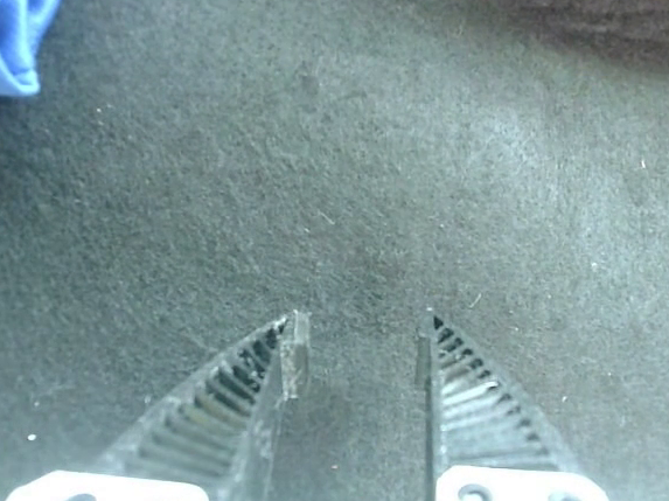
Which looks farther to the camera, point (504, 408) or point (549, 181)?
point (549, 181)

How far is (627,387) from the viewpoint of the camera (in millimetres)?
147

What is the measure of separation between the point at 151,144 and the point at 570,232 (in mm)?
117

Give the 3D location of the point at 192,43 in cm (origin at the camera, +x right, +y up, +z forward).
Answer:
(-3.8, 5.6, 14.2)

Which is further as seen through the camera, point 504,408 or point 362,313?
point 362,313

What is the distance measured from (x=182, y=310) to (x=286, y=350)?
1.33 inches

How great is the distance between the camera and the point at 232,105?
0.463 ft

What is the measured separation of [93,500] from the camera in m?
0.07

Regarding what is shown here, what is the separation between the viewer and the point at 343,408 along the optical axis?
0.14 m

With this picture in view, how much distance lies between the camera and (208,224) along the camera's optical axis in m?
0.14

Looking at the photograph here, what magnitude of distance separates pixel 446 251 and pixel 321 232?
0.113 feet

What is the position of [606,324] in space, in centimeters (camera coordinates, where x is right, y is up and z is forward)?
(7.5, -2.0, 14.8)

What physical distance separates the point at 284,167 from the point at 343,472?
7.9 centimetres

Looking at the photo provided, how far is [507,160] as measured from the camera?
0.15 metres

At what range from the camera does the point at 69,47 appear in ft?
0.45

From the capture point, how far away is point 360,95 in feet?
0.48

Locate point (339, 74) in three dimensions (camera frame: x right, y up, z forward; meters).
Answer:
(0.001, 0.049, 0.146)

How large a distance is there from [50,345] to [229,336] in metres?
0.04

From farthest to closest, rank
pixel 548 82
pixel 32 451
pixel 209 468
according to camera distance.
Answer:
pixel 548 82 → pixel 32 451 → pixel 209 468

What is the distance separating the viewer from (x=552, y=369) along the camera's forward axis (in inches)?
5.69

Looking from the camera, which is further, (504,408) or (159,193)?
(159,193)

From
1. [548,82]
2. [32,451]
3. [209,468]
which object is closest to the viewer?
[209,468]
